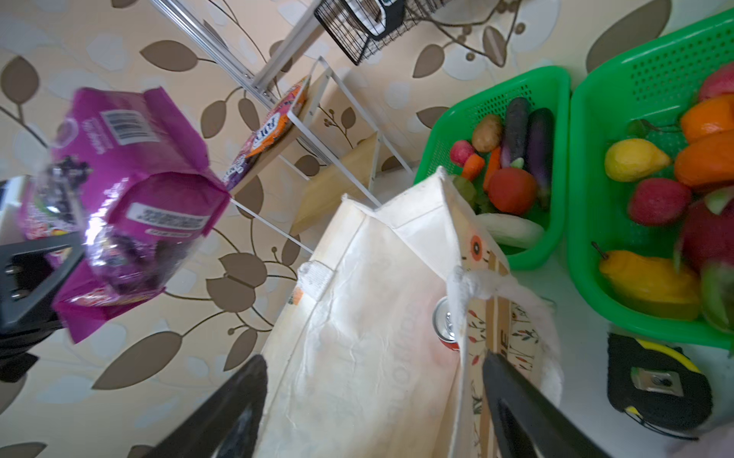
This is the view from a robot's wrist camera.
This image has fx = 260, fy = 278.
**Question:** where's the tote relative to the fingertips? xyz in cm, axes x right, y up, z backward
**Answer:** [-0.3, -12.9, -19.6]

